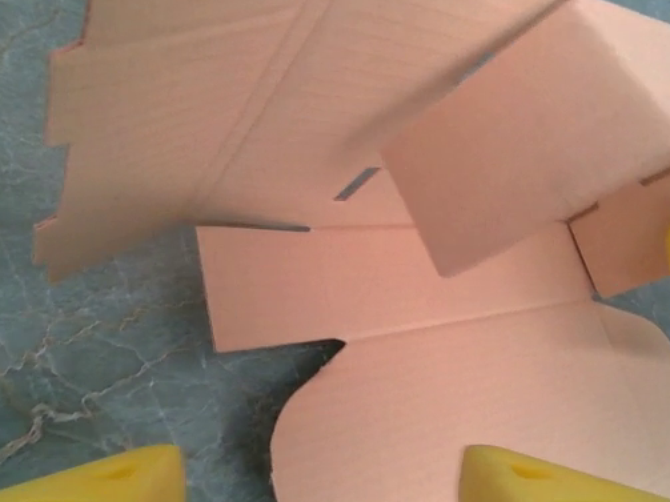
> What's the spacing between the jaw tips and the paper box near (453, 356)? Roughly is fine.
My estimate: 11cm.
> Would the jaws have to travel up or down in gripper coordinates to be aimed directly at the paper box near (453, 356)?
It's down.
